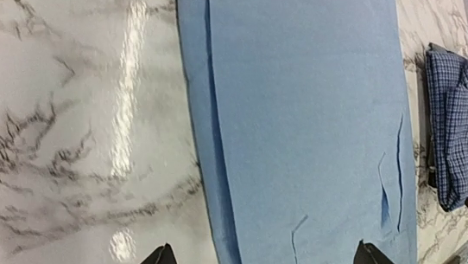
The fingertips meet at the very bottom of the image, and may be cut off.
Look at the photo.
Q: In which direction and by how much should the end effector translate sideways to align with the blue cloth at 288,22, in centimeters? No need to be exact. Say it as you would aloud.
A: Right two centimetres.
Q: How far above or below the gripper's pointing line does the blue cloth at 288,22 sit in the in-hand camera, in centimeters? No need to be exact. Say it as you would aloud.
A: Up six centimetres.
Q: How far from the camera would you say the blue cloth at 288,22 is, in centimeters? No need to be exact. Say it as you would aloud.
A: Twenty-two centimetres.
